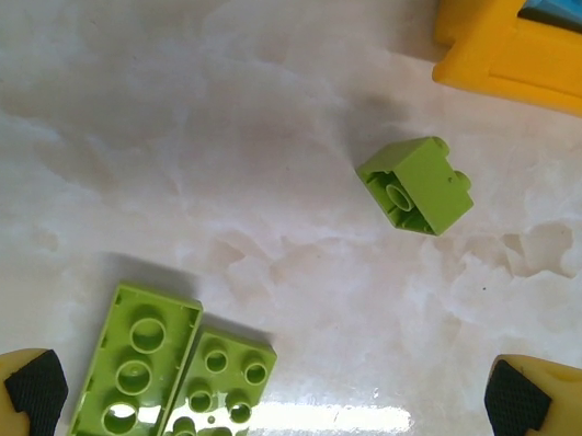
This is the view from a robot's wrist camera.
<question>Calculate the distance from the orange bin seen at <518, 54> to point <147, 417>.
Options: 18.8cm | 34.1cm</question>
<answer>18.8cm</answer>
<question>Which is at less depth: point <428, 297> or the orange bin seen at <518, 54>?
Options: point <428, 297> | the orange bin seen at <518, 54></question>
<answer>the orange bin seen at <518, 54></answer>
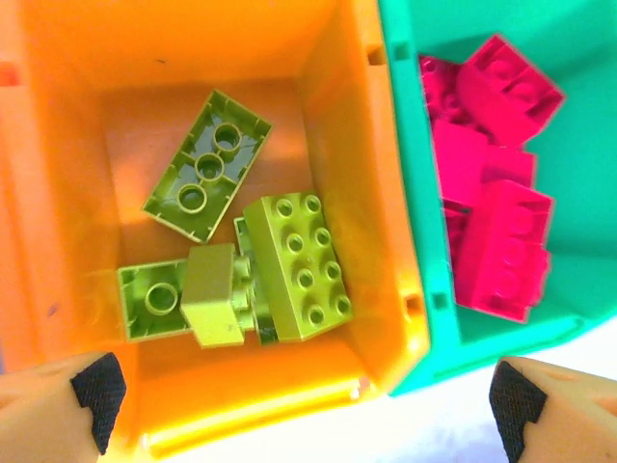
<question>Calculate the distance from point <615, 127> to the orange bin seen at <58, 193>.
Options: 24.4cm | 44.6cm</question>
<answer>24.4cm</answer>
<question>Which is at less depth: point <262, 141> or the orange bin seen at <58, 193>?
Options: the orange bin seen at <58, 193> | point <262, 141></question>
<answer>the orange bin seen at <58, 193></answer>
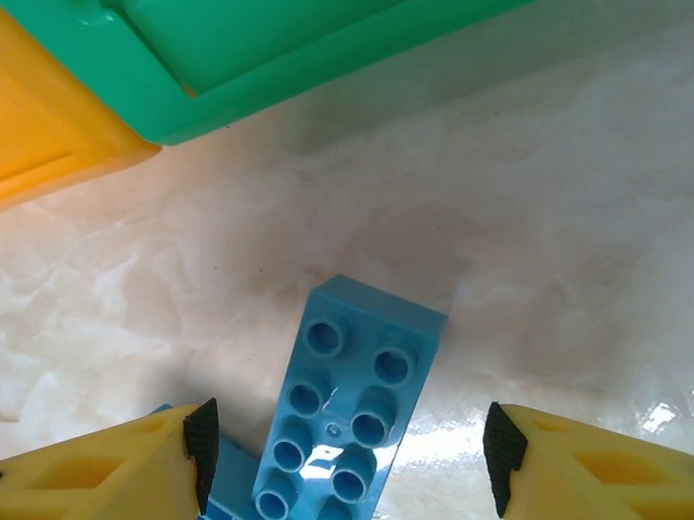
<question>Calculate the distance from the green container seen at <271, 65> to the blue lego seen at <358, 401>.
Options: 2.4cm | 7.3cm | 4.2cm</question>
<answer>7.3cm</answer>
<question>Which is at less depth: the green container seen at <271, 65> or point <167, 317>?
Options: point <167, 317> | the green container seen at <271, 65></question>
<answer>the green container seen at <271, 65></answer>
